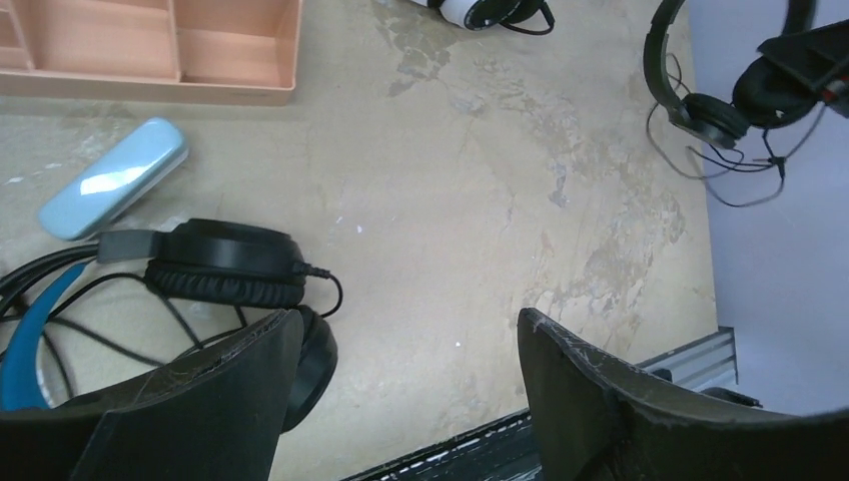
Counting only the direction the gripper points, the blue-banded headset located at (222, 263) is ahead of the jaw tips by ninety millimetres.
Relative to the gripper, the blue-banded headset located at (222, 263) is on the left.
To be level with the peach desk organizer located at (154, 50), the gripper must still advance two hundred thirty-three millimetres.
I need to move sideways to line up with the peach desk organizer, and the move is one hundred ninety-four millimetres to the left.
